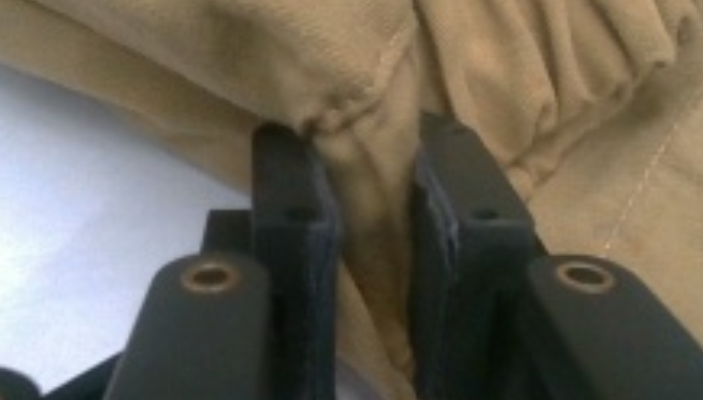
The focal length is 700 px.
I need to know which of point column 369, row 124 and point column 133, row 127 is farther from the camera.
A) point column 133, row 127
B) point column 369, row 124
A
Is the distance from the camera to point column 327, row 350 greater than the distance to point column 82, row 246?
A) Yes
B) No
B
What is the distance between the camera and point column 336, row 198?
A) 41 mm
B) 82 mm
C) 58 mm
D) 116 mm
B
Guess how far point column 398, row 333 is from the lens.
A) 412 mm
B) 247 mm
C) 89 mm
D) 148 mm
C
Please compute the straight-line distance between point column 369, row 124 and point column 336, row 198. Answer in millimetres. A rough figure will do.
10 mm
Can you tell how far point column 272, row 133 is from the camera?
A) 236 mm
B) 142 mm
C) 85 mm
D) 393 mm
C
